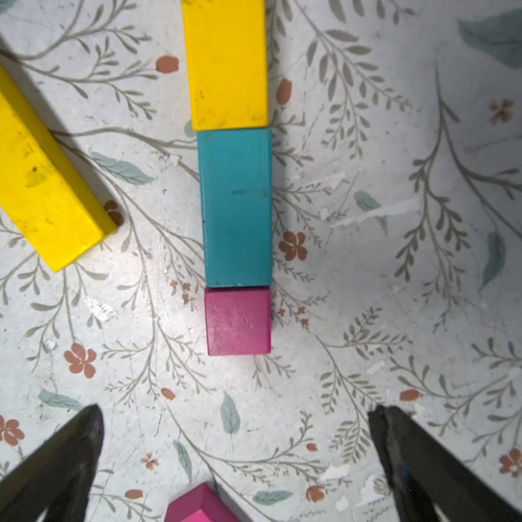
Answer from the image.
Operator: Estimate the distance that separates the short magenta block located at x=238, y=309 and the teal block located at x=235, y=153.
Options: 0.06 m | 0.13 m
Robot: 0.06 m
Operator: Not the length, the width: how wide is the teal block located at x=235, y=153 (meters)? Roughly is fine.
Robot: 0.03 m
Operator: I need the width of the short magenta block located at x=238, y=309. (Unit: meters) Roughly is fine.
Robot: 0.03 m
